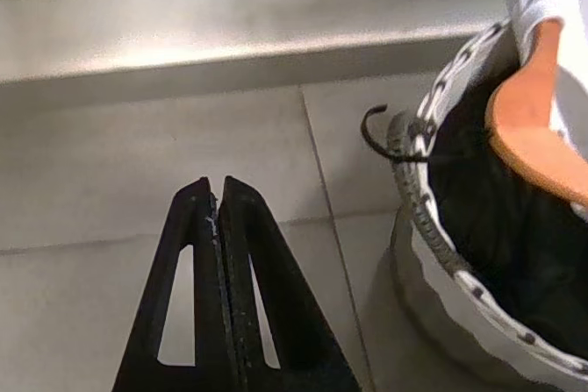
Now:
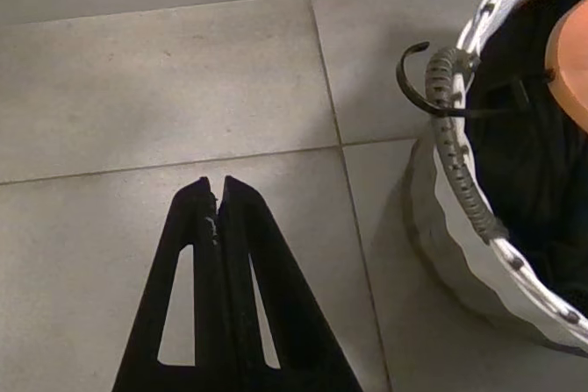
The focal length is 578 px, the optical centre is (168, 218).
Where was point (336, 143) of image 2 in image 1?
[328, 215]
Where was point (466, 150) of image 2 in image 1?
[428, 198]
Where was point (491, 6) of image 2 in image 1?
[443, 82]
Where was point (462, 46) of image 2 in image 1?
[421, 115]
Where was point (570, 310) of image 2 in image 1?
[527, 332]
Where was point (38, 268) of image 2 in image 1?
[50, 329]
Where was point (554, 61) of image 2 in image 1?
[491, 120]
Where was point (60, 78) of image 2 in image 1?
[76, 158]
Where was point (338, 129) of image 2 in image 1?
[329, 203]
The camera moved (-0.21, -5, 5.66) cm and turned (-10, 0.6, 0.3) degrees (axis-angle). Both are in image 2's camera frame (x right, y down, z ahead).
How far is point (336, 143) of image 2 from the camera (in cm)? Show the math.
Same point in image 1: (328, 215)
Lens distortion: small
Corrected for the turn = (328, 215) rotated by (10, -0.6, -0.3) degrees = (324, 112)
Parallax in y = 112 - 143 = -31 px
Pixels from centre = 112 - 218 = -106 px
Depth = (focal length · move down - pixels from centre · move ahead) / parallax = (578 · (-5) - (-106) · 5.66) / (-31) = (-2890 - (-599.96)) / (-31) = -2290.04 / (-31) = 73.9 cm
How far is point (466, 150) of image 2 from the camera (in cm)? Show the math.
Same point in image 1: (428, 198)
Lens distortion: small
Corrected for the turn = (428, 198) rotated by (10, -0.6, -0.3) degrees = (426, 94)
Parallax in y = 94 - 150 = -56 px
Pixels from centre = 94 - 218 = -124 px
Depth = (focal length · move down - pixels from centre · move ahead) / parallax = (578 · (-5) - (-124) · 5.66) / (-56) = (-2890 - (-701.84)) / (-56) = -2188.16 / (-56) = 39.1 cm
